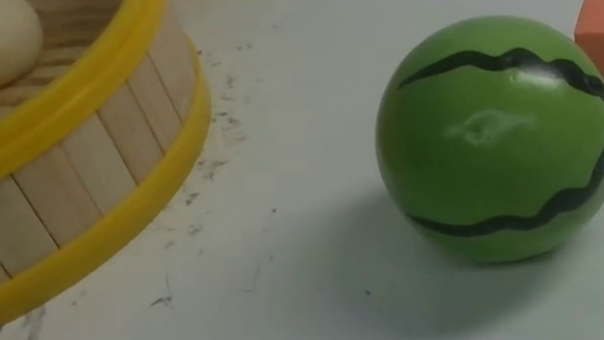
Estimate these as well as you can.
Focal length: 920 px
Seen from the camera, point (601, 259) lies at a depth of 11.5 inches.
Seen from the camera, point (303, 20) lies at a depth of 18.1 inches.
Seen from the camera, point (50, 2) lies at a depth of 17.8 inches.
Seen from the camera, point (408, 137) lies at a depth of 10.6 inches.
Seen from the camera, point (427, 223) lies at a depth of 11.0 inches.
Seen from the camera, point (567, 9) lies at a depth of 16.0 inches.
